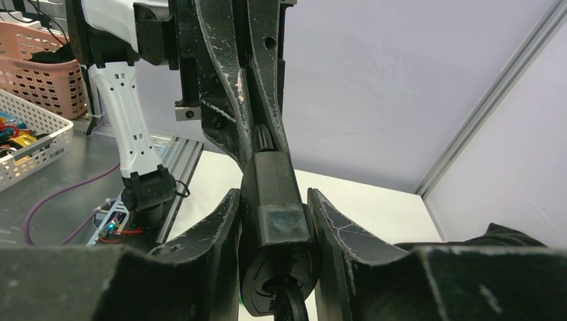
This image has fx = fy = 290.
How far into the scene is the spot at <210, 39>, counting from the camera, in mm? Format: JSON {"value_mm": 156}
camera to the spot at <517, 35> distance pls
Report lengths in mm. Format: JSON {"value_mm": 655}
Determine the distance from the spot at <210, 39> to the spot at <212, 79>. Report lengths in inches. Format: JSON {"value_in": 1.3}
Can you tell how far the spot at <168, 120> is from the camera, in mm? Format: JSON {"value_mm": 829}
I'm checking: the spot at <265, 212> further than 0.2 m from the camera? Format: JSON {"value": false}
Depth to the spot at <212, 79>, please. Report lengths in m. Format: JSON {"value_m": 0.184}
